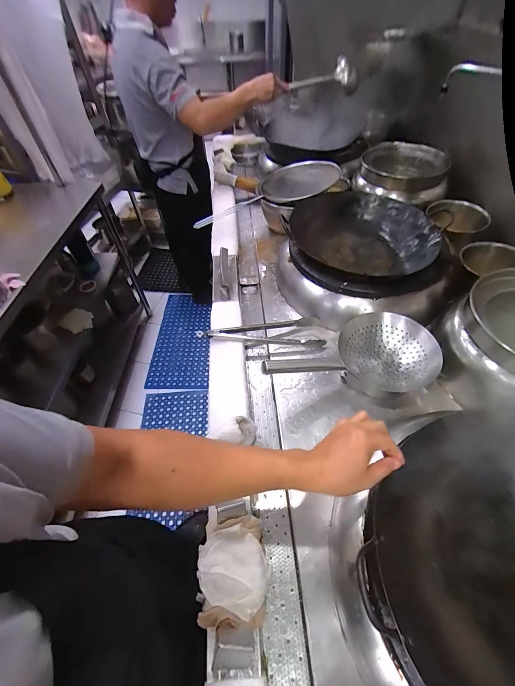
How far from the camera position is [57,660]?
18.1cm

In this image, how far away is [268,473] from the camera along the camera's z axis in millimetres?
369

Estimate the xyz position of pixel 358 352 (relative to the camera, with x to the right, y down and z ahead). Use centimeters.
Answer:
(26.8, 2.6, 78.1)

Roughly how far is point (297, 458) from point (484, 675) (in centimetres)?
36.2

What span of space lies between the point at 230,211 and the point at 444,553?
3.553 feet

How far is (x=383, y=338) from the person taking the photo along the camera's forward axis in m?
0.794

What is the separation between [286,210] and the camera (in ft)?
3.468

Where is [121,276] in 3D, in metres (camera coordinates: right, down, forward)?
(-0.766, -0.372, 1.655)

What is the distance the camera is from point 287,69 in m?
1.829

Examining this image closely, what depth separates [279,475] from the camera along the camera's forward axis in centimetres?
37.2

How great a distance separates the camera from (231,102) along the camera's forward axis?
983mm

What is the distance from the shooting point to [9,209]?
1.301 meters

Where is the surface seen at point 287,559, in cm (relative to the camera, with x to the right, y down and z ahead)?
(5.8, 40.7, 55.4)

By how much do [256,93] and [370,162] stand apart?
1.711 feet

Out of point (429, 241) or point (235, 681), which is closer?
point (235, 681)

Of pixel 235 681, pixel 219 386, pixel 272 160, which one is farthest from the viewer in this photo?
pixel 272 160

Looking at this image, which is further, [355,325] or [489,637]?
[355,325]

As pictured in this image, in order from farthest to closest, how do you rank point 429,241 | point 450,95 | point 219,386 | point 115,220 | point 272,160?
point 115,220 > point 272,160 > point 450,95 > point 429,241 > point 219,386

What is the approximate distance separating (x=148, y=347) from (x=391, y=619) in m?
1.755

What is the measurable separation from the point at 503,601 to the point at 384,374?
43.0 centimetres

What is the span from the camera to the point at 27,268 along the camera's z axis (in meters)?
1.178

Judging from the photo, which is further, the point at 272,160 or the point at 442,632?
the point at 272,160

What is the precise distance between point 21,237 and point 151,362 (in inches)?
33.79
